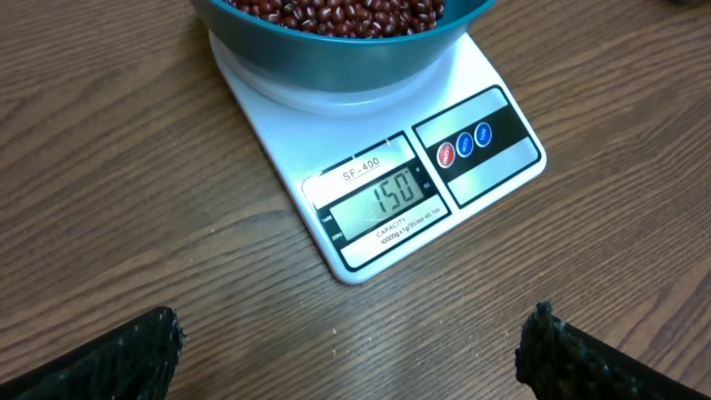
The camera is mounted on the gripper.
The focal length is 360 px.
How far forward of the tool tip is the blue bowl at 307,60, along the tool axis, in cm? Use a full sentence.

Along the tool axis, the blue bowl at 307,60 sits beyond the tool tip by 8.1 cm.

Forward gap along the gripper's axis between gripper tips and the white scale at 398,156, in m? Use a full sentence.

Looking down the gripper's axis, the fingertips are behind the white scale at 398,156 by 0.126 m.

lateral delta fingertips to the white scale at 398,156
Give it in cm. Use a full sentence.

For the fingers to line up with the white scale at 398,156, the hand should shift 2.4 cm to the right.

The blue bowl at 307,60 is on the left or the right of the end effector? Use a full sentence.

Relative to my fingers, the blue bowl at 307,60 is on my left.

